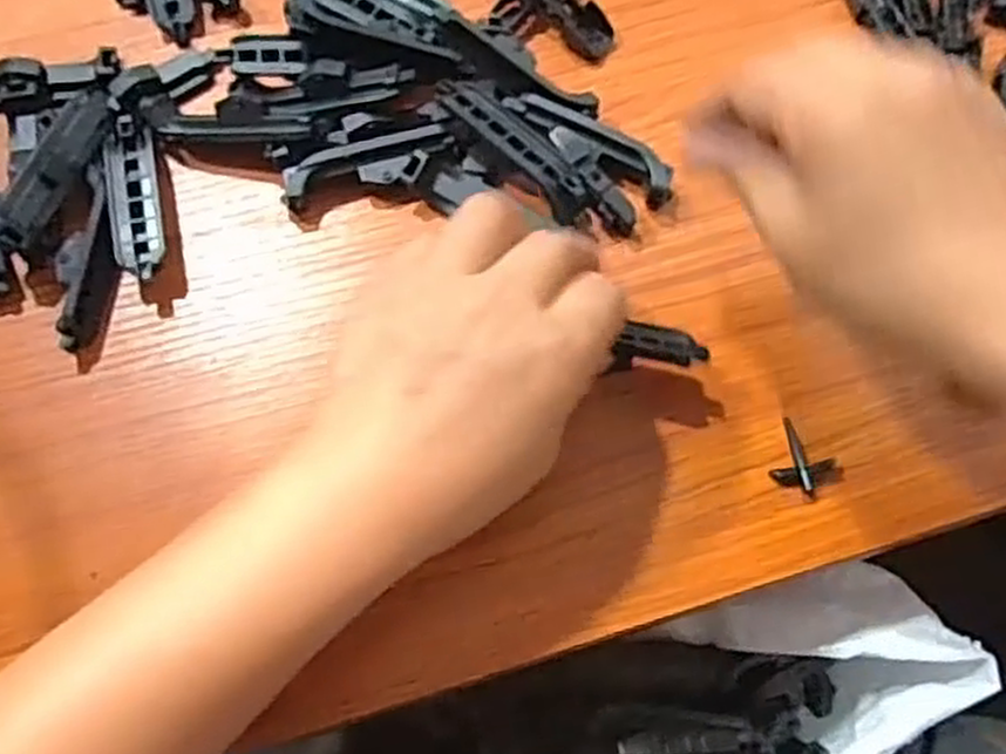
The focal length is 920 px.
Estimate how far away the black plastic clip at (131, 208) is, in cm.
36.0
